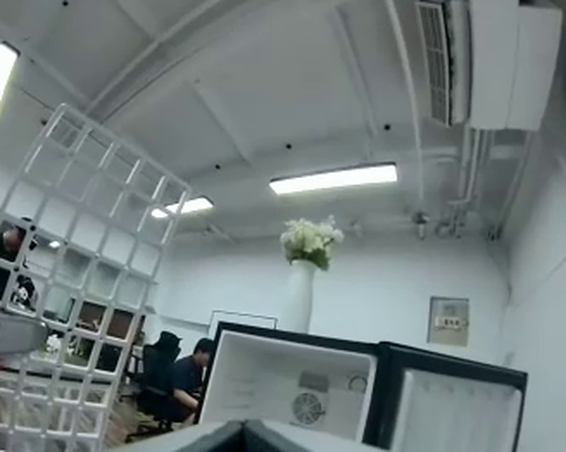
**Question:** Figure out whether point [340, 325] or point [399, 421] is nearer the camera.
**Answer:** point [399, 421]

**Question:** please estimate depth for point [214, 52]
**Answer:** 2.13 meters

**Question:** From where this photo was taken, how far away is point [240, 138]?
**Answer:** 3.07 meters

